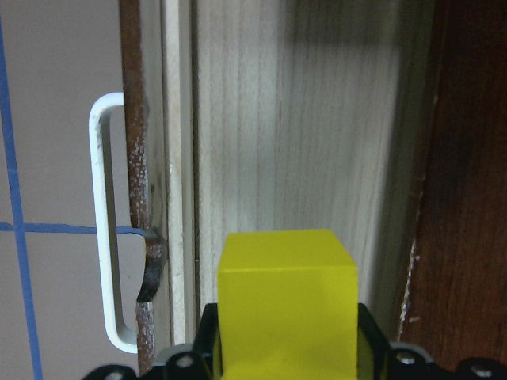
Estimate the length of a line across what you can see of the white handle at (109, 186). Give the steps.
Real size: about 15.9 cm
Opposite edges: (105, 95), (118, 347)
Size in pixels = sqrt((118 - 105)^2 + (347 - 95)^2) = 252 px
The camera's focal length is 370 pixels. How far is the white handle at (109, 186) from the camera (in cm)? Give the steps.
Distance from the camera = focal length * real size / size in pixels = 370 * 15.9 / 252 = 23.3 cm
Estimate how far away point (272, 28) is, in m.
0.22
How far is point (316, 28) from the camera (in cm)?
22.2
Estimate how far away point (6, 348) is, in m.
0.41
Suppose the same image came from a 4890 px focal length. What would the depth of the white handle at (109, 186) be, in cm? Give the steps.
Distance from the camera = focal length * real size / size in pixels = 4890 * 15.9 / 252 = 308.5 cm
